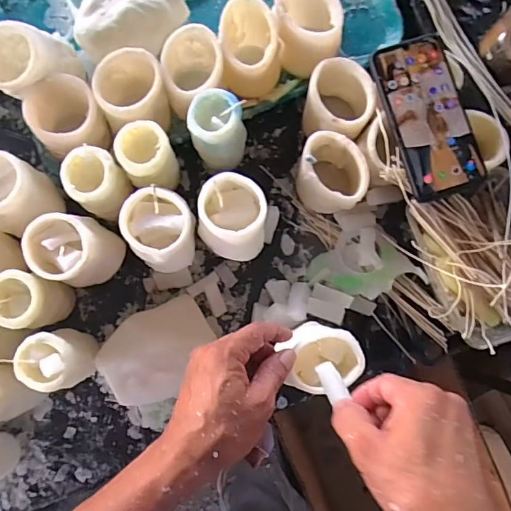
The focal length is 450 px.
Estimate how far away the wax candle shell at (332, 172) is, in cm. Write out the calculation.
Edge pixels: (332, 131), (332, 214)
Physical span parallel to the image plane ~ 8.9 cm
Span in pixels = 214 - 131 = 83 px
Depth = focal length * physical span / span in pixels = 450 * 8.9 / 83 = 48.3 cm
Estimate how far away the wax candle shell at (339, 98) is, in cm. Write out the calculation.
Edge pixels: (350, 59), (350, 139)
Physical span parallel to the image plane ~ 8.7 cm
Span in pixels = 139 - 59 = 80 px
Depth = focal length * physical span / span in pixels = 450 * 8.7 / 80 = 48.9 cm
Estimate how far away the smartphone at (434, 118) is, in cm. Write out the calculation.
Edge pixels: (401, 42), (453, 192)
Physical span parallel to the image plane ~ 15.6 cm
Span in pixels = sqrt((453 - 401)**2 + (192 - 42)**2) = 159 px
Depth = focal length * physical span / span in pixels = 450 * 15.6 / 159 = 44.2 cm
